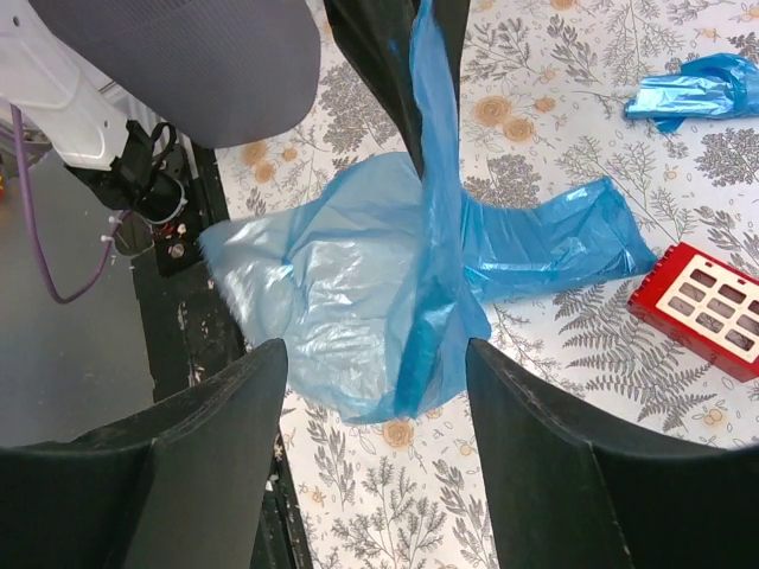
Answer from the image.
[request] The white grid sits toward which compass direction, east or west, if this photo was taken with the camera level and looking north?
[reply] East.
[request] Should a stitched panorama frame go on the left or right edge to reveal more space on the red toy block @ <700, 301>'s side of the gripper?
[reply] Right.
